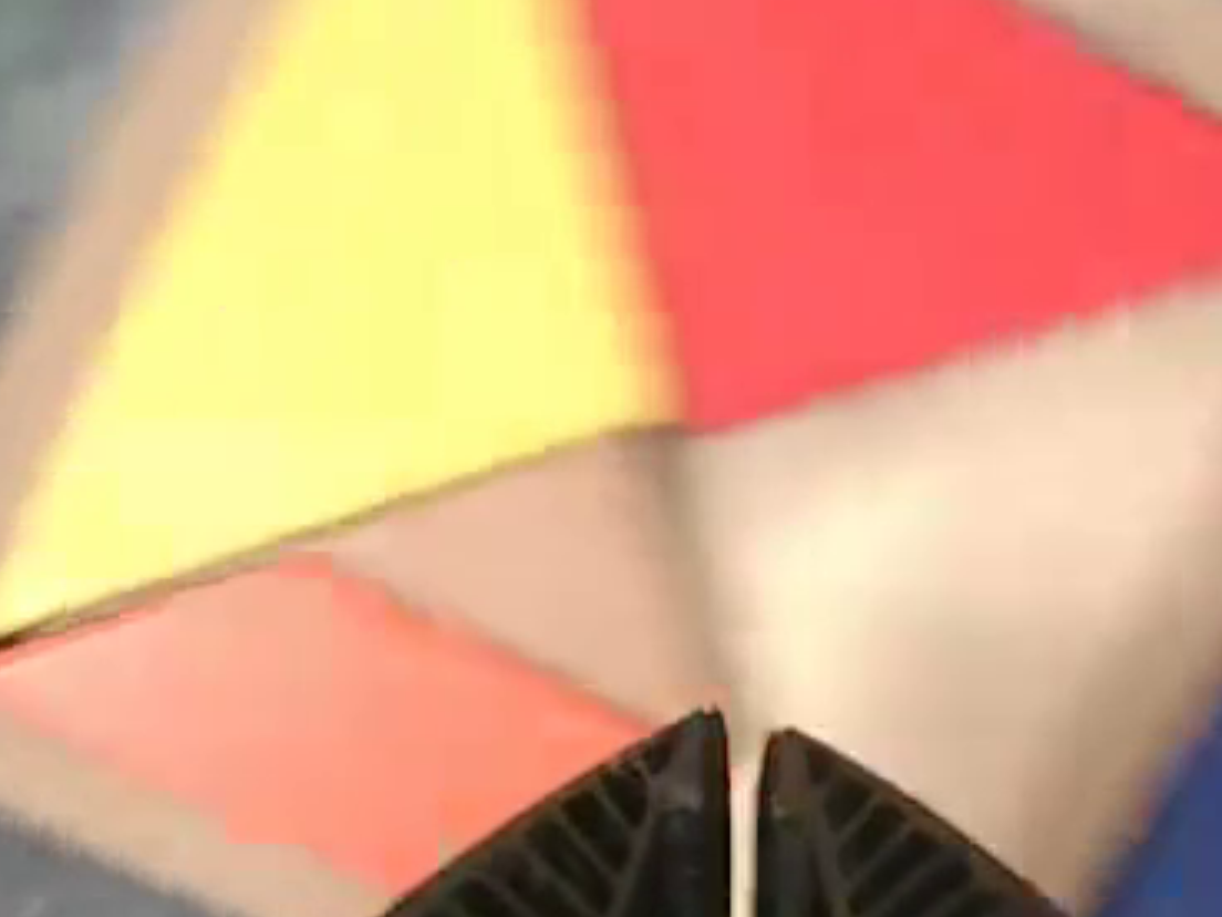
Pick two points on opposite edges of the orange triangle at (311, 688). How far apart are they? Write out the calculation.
True span ~ 2.9 cm
Opposite edges: (239, 839), (363, 582)
Span in the image = sqrt((363 - 239)**2 + (839 - 582)**2) = 285 px
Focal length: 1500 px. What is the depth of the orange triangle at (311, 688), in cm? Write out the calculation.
Depth = focal length * true span / span in the image = 1500 * 2.9 / 285 = 15.3 cm
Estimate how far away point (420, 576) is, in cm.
14.5
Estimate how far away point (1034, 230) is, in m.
0.14
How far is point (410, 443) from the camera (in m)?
0.14
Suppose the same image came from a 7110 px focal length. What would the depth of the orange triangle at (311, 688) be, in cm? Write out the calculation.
Depth = focal length * true span / span in the image = 7110 * 2.9 / 285 = 72.3 cm
